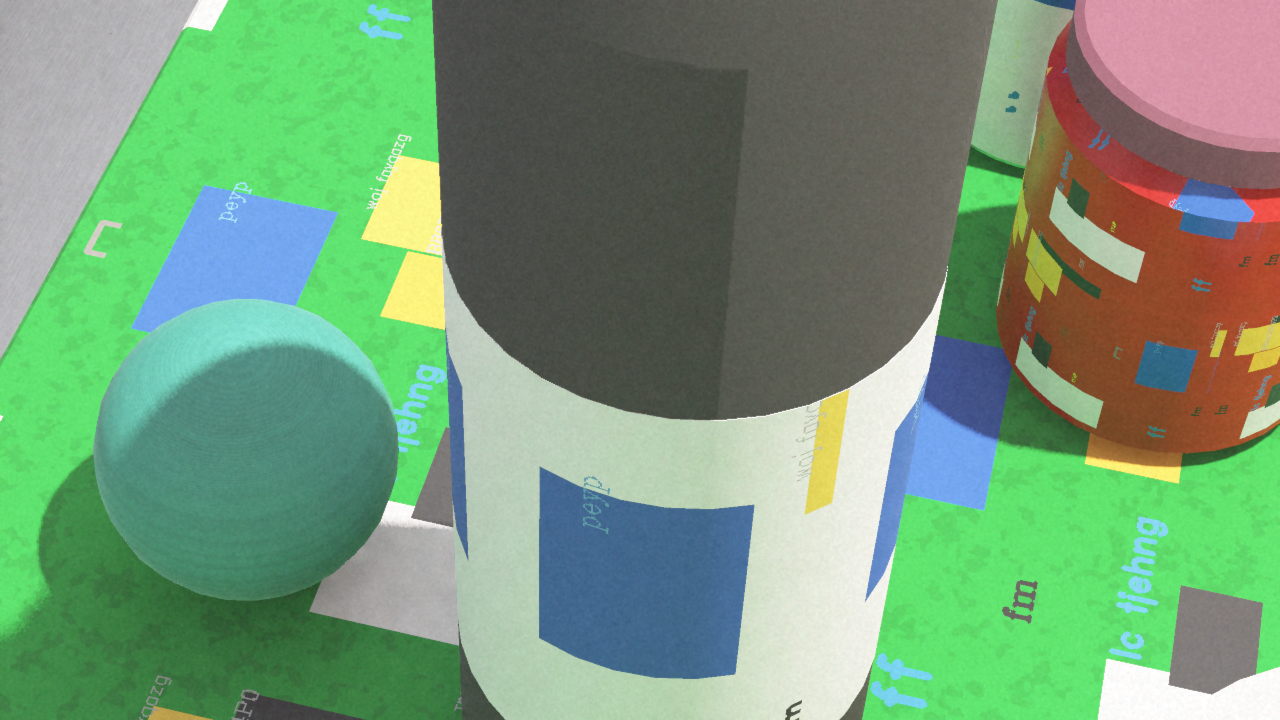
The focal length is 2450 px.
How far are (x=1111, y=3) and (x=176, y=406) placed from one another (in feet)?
0.72

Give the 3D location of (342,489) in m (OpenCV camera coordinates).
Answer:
(-0.063, 0.028, 0.522)

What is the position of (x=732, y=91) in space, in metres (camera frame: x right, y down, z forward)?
(0.013, -0.037, 0.342)

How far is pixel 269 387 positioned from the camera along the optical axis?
0.52 meters

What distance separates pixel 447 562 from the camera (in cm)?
56.7

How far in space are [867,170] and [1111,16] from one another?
0.640ft

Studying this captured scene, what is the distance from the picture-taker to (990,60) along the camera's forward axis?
0.63m

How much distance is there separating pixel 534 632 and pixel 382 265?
18.9 cm

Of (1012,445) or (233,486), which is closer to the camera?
(233,486)

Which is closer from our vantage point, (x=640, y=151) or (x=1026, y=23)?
(x=640, y=151)

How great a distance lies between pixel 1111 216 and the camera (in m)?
0.54

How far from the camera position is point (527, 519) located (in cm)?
43.4

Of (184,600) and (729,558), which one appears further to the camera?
(184,600)

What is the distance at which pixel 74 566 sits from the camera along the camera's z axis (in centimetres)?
56.3

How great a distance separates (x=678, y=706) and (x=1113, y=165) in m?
0.16

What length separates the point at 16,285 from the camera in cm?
146.9

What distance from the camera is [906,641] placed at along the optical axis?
21.91 inches

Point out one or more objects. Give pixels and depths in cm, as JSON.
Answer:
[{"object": "ball", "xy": [246, 449], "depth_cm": 51.1}]
